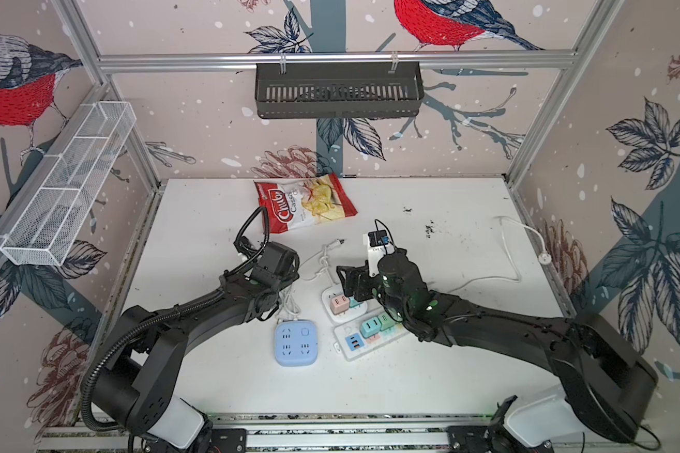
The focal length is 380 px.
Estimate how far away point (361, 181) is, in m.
1.23
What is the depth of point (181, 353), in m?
0.46
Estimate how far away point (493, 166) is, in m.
1.24
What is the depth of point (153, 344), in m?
0.49
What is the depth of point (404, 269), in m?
0.65
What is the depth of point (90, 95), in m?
0.94
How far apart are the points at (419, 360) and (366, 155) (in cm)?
63.8
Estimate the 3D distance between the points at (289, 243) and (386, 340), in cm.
37.8
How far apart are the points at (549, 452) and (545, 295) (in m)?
0.38
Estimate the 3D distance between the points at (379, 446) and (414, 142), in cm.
83.0
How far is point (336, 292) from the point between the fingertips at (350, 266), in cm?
11.1
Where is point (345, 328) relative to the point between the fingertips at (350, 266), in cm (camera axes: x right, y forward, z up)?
-1.2, 1.7, -14.7
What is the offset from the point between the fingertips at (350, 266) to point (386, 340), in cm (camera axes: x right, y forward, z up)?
8.2, 0.0, -16.9
